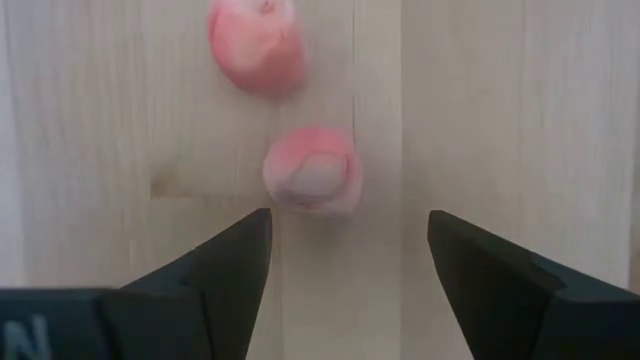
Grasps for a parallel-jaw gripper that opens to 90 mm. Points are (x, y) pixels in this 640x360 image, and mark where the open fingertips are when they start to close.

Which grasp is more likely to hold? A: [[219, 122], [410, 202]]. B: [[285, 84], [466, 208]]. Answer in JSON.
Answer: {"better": "A", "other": "slips"}

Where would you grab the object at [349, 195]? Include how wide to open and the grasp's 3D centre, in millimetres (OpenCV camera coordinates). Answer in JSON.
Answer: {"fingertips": [[273, 232], [348, 110]], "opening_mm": 50, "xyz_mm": [-3, -2, 114]}

